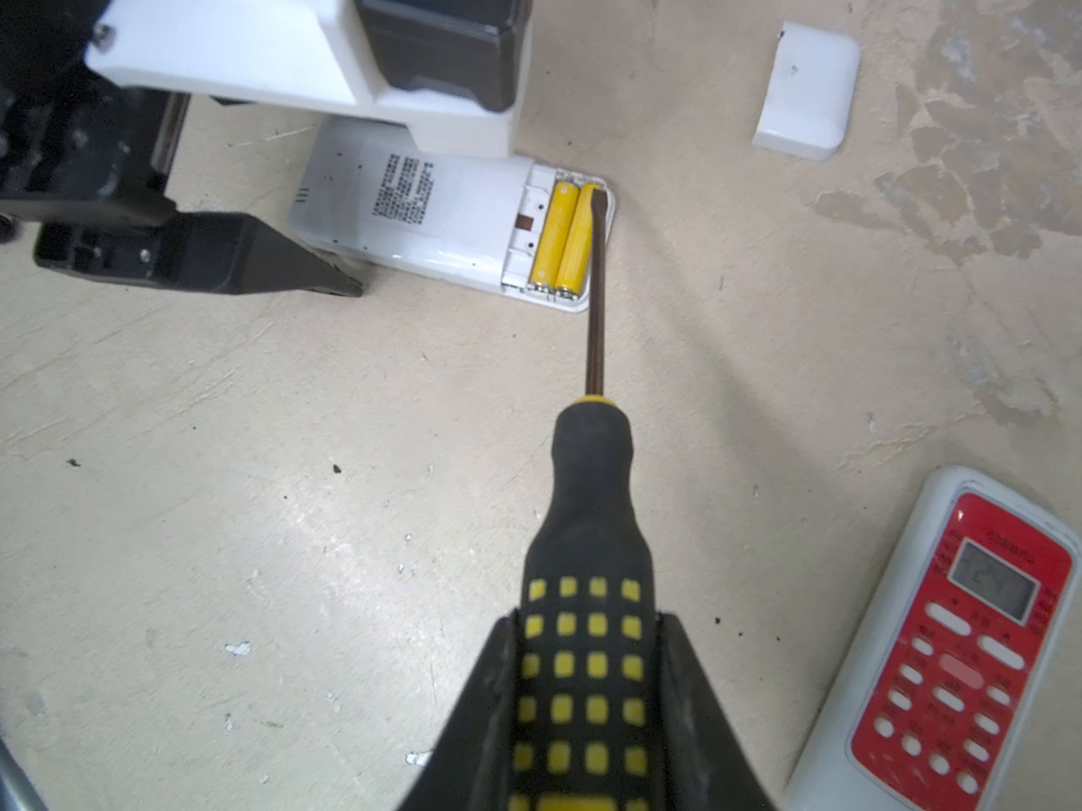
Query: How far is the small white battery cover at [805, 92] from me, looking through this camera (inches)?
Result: It's about 8.4 inches away.
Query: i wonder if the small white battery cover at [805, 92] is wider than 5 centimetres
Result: No
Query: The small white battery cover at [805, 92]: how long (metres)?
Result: Looks like 0.053 metres.
